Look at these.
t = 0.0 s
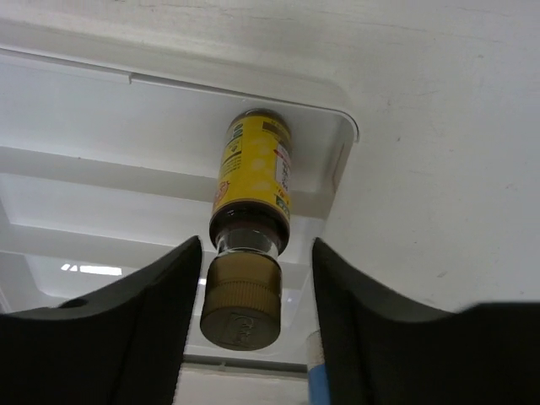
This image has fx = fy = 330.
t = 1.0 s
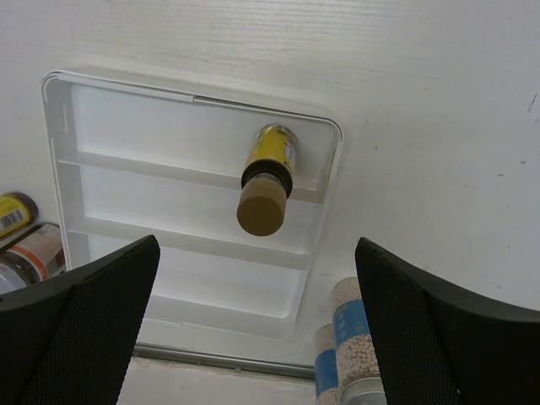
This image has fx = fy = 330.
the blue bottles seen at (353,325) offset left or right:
right by 88 mm
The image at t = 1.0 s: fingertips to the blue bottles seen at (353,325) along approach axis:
34 mm
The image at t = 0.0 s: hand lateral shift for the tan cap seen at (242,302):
left by 2 mm
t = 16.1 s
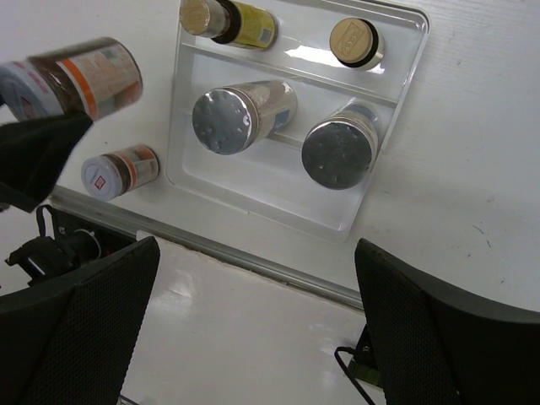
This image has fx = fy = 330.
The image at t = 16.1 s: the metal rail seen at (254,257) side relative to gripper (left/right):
left
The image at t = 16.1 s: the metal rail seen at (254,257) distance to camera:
521 mm
